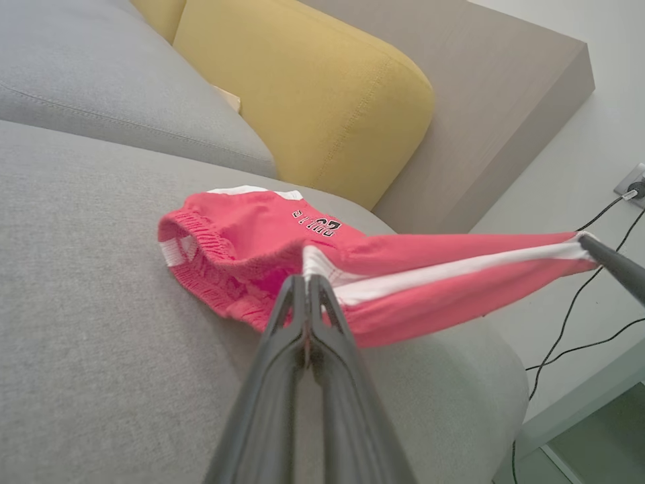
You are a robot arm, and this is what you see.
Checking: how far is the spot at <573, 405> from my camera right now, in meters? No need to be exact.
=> 0.85 meters
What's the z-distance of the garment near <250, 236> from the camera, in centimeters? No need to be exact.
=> 22 centimeters
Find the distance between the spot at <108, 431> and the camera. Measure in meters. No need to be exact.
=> 0.14 meters
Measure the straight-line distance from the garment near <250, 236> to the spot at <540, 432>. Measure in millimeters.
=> 1069 millimeters
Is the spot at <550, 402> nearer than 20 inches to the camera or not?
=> No
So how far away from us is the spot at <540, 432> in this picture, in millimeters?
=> 887 millimeters
